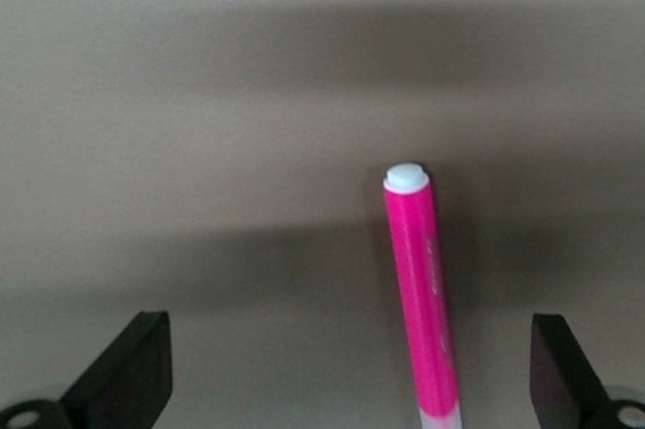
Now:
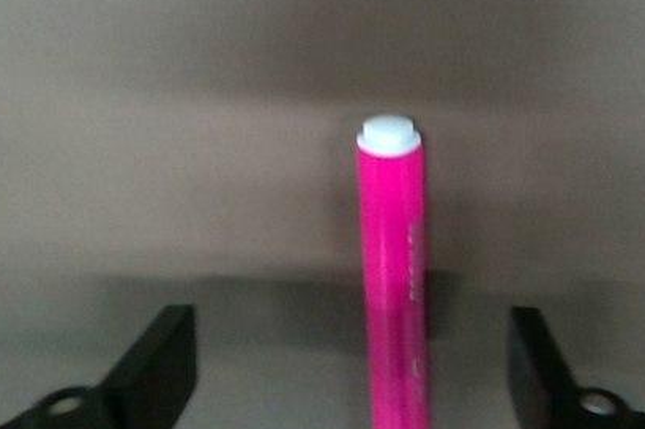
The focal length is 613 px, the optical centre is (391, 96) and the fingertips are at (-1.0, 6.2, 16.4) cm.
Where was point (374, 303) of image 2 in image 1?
[408, 305]
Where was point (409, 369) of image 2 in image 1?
[438, 347]
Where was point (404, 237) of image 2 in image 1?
[424, 248]
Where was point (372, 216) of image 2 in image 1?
[400, 236]
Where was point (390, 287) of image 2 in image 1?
[418, 287]
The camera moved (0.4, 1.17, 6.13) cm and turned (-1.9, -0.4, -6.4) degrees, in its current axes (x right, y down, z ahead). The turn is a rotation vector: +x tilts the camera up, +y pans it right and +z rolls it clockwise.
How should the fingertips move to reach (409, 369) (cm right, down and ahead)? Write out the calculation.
Match in image 1: (438, 347)
Lens distortion: small
Corrected for the turn = (438, 347) rotated by (1.9, 0.4, 6.4) degrees = (415, 328)
Parallax in y = 328 - 369 = -41 px
Pixels from centre = 328 - 96 = 232 px
Depth = (focal length * move down - pixels from centre * move ahead) / parallax = (613 * 1.17 - 232 * 6.13) / (-41) = (717.21 - 1422.16) / (-41) = -704.95 / (-41) = 17.2 cm
Right of the camera = (x - centre x) * depth / focal length = (409 - 391) * 17.2 / 613 = 0.5 cm
Down from the camera = (y - centre y) * depth / focal length = (369 - 96) * 17.2 / 613 = 7.7 cm
From the fingertips = (right, down, depth) - fingertips = (0.5, 7.7, 17.2) - (-1.0, 6.2, 16.4) = (1.5, 1.5, 0.8) cm
Between the fingers? maybe
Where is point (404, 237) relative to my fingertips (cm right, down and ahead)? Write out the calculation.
Match in image 1: (424, 248)
Lens distortion: small
Corrected for the turn = (424, 248) rotated by (1.9, 0.4, 6.4) degrees = (412, 230)
Parallax in x = 412 - 404 = 8 px, too small to triangulate
Depth ~ 14.8 cm
Right of the camera = (x - centre x) * depth / focal length = (404 - 391) * 14.8 / 613 = 0.3 cm
Down from the camera = (y - centre y) * depth / focal length = (237 - 96) * 14.8 / 613 = 3.4 cm
From the fingertips = (right, down, depth) - fingertips = (0.3, 3.4, 14.8) - (-1.0, 6.2, 16.4) = (1.3, -2.8, -1.6) cm
Between the fingers? no
